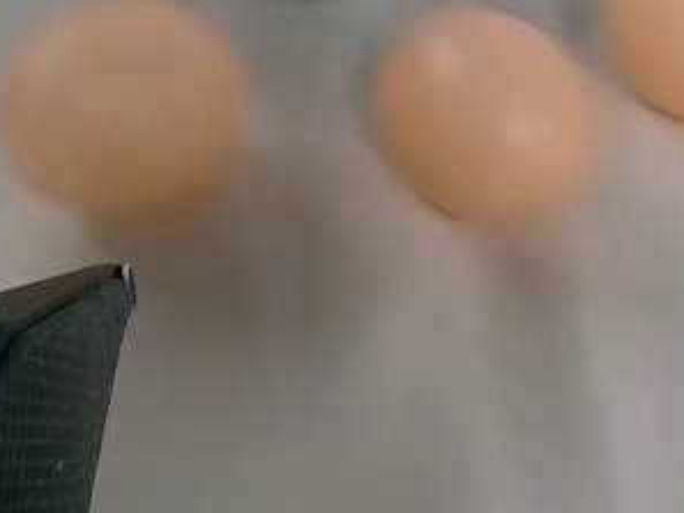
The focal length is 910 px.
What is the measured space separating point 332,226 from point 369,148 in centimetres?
2.5

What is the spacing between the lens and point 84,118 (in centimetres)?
14.9

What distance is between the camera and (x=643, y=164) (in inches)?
7.97

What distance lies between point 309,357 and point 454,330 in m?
0.028

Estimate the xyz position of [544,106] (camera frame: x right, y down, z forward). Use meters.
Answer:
(0.037, -0.028, 0.164)

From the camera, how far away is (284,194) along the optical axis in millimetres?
187

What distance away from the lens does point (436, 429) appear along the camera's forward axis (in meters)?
0.156

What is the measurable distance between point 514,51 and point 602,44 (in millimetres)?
72

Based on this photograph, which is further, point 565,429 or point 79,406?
point 565,429

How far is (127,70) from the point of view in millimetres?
151

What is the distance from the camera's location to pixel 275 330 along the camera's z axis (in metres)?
0.165

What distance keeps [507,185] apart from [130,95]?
68mm

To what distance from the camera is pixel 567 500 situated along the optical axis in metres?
0.149

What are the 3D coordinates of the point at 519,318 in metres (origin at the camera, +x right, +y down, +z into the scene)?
(0.034, 0.012, 0.172)

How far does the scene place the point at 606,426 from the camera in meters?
0.158

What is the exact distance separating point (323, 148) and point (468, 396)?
66mm

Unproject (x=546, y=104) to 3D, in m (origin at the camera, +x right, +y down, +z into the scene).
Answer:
(0.038, -0.028, 0.164)

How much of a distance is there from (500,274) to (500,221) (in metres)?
0.011

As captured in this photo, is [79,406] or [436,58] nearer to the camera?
[79,406]

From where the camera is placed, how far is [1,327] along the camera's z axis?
3.01 inches
